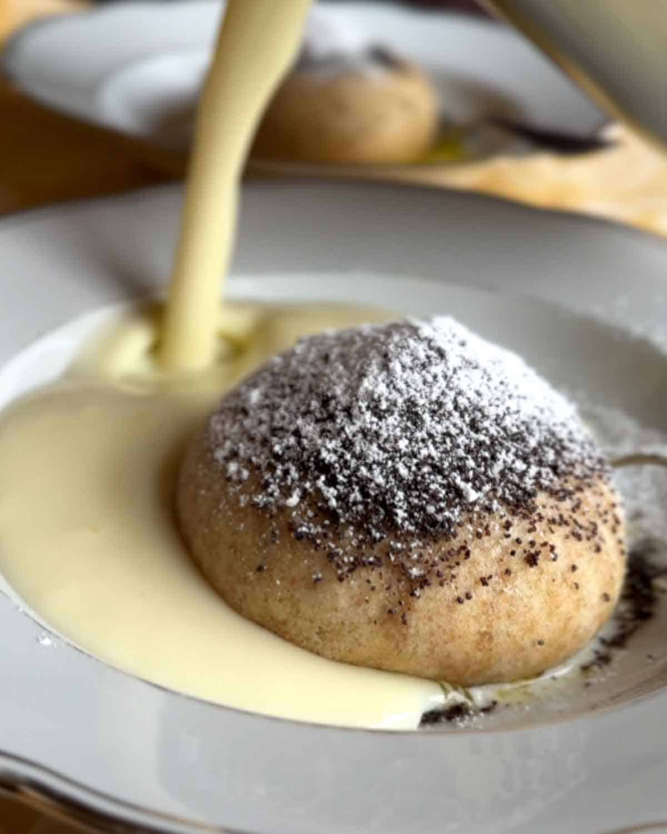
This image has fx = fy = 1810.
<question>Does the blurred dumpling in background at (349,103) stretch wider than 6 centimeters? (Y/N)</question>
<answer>Y</answer>
